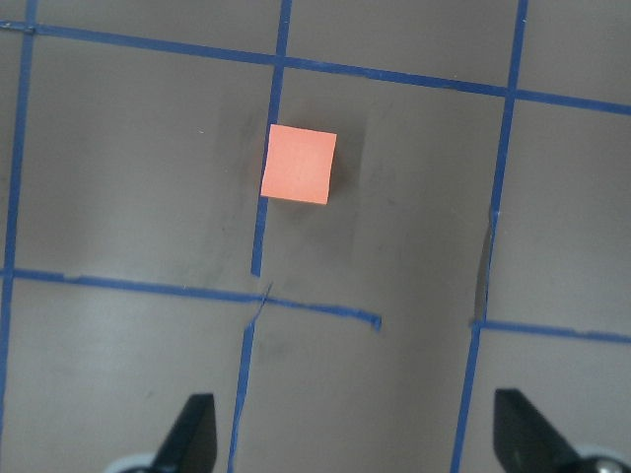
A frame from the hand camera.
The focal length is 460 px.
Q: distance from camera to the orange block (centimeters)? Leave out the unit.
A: 40.4
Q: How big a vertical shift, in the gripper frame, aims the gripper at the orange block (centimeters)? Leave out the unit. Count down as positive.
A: -8.4
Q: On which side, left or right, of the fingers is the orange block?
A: left
